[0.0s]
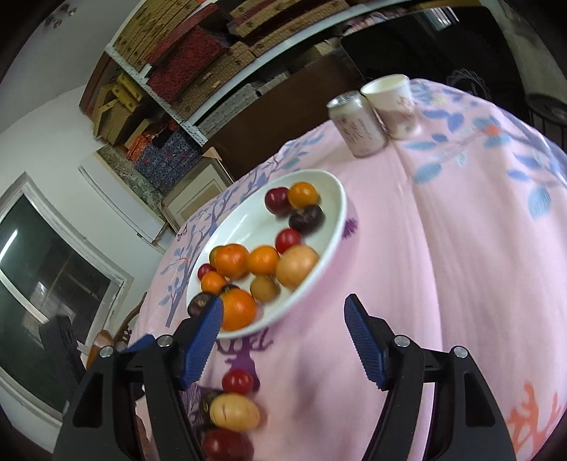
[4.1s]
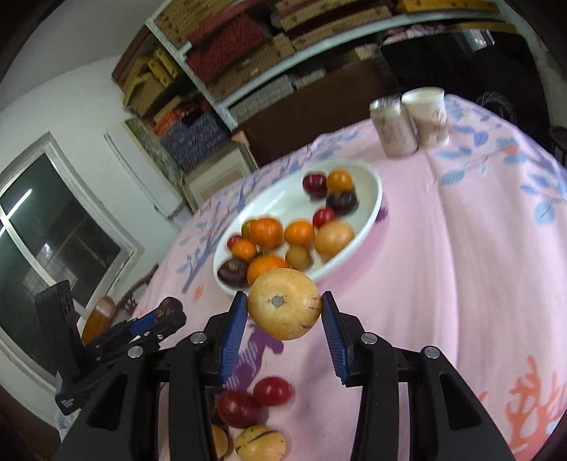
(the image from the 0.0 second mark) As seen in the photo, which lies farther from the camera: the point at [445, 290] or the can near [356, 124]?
The can near [356, 124]

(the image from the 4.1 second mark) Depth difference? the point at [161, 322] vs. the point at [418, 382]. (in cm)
Approximately 12.3 cm

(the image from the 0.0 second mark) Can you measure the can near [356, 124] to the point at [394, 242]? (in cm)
Approximately 17.9 cm

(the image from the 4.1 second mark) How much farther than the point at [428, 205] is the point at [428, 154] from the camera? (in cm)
Approximately 5.5 cm

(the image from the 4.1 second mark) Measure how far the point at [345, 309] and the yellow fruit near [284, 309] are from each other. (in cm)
Approximately 10.5 cm

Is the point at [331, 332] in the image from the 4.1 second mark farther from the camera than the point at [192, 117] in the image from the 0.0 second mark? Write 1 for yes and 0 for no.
0

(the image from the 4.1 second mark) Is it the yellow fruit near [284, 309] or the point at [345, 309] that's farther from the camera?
The point at [345, 309]

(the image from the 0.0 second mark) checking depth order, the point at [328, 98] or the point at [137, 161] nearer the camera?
The point at [328, 98]

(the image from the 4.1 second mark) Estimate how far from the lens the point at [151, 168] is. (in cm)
Approximately 130.3 cm

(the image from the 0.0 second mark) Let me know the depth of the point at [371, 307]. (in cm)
Approximately 15.8 cm

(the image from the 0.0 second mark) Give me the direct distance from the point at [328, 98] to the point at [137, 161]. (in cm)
Approximately 137.4 cm

